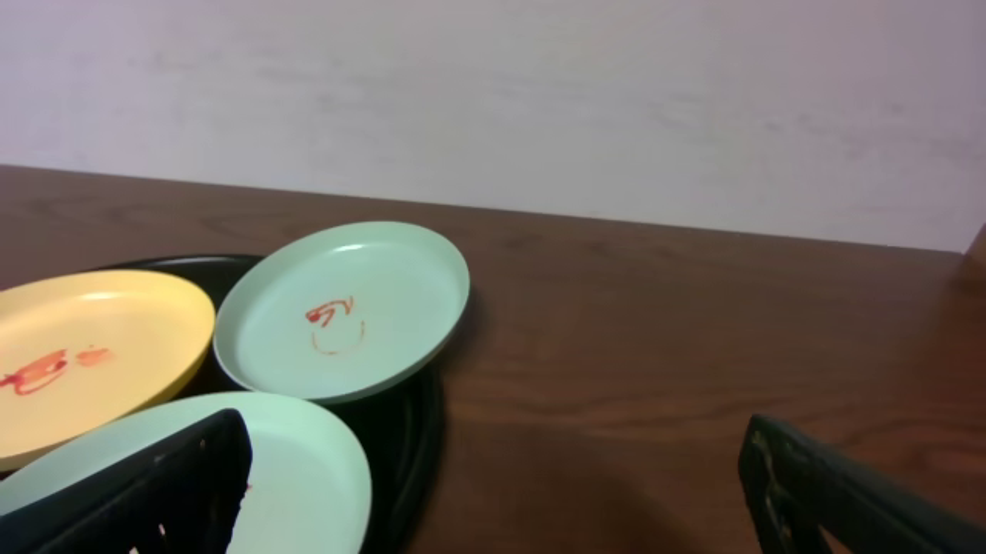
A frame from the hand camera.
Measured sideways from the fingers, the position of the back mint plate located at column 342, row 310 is 112 millimetres left.
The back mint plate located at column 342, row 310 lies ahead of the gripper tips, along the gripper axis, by 260 millimetres.
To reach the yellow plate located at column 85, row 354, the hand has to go left.
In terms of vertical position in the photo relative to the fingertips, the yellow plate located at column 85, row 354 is further up.
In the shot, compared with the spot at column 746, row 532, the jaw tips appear higher.
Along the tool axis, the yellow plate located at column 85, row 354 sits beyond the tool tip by 210 millimetres.
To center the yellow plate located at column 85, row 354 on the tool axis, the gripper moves 275 millimetres left and 118 millimetres down.
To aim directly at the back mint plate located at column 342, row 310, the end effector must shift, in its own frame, down.
